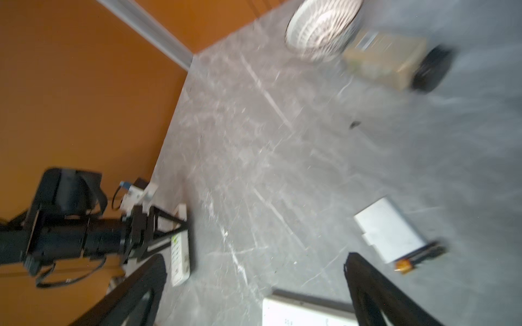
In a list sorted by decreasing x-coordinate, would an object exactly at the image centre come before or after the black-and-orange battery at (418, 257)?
After.
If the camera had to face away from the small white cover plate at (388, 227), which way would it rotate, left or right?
Left.
